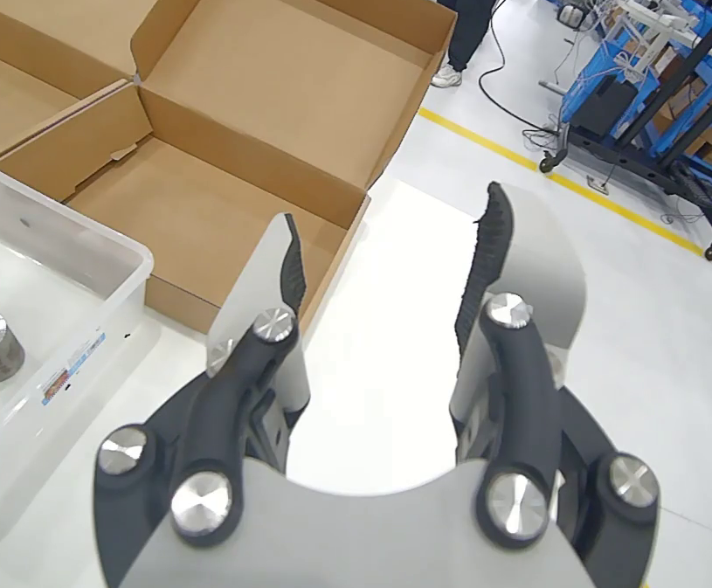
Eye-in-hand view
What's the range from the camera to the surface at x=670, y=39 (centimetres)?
175.9 cm
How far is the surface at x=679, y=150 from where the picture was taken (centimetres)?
189.9 cm
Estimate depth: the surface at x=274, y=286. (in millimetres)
101 mm
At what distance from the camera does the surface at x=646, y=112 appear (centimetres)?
181.6 cm
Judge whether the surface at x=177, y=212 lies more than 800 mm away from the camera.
No
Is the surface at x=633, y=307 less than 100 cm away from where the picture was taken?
No
